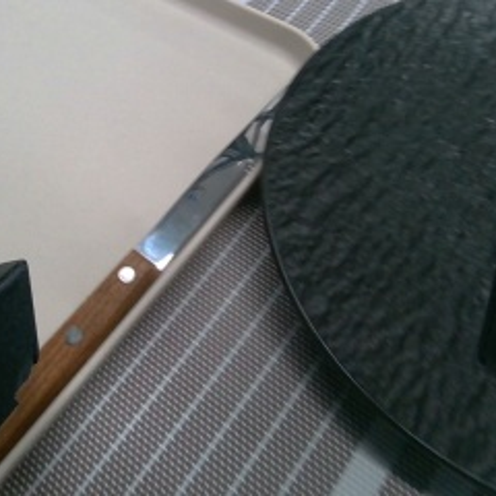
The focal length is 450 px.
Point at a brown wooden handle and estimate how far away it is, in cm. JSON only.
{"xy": [71, 346], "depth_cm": 15.0}
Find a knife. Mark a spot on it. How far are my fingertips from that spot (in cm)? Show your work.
Where the fingertips would meet: pixel (249, 273), depth ≈ 11.2 cm
Knife: pixel (232, 170), depth ≈ 18.1 cm
Forward = object depth - fingertip depth = 18.1 - 11.2 = 6.9 cm
Right of the fingertips ≈ -0.1 cm
Down from the fingertips ≈ -3.8 cm
Total distance = √(forward² + right² + down²) = √(6.9² + (-0.1)² + (-3.8)²) = 7.9 cm
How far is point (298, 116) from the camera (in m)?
0.175
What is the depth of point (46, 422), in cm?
14.3
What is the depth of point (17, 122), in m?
0.208
